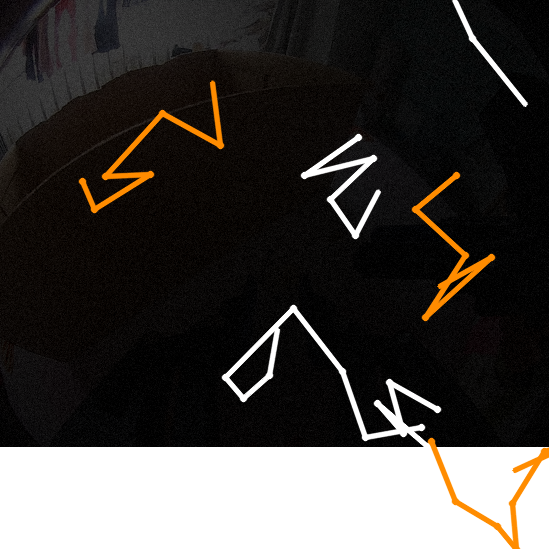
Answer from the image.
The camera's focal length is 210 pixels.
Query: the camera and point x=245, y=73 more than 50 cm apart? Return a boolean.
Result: False
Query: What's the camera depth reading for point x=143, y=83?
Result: Somewhere near 17 cm.
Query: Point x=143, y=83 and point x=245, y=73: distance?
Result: 13 cm or so.
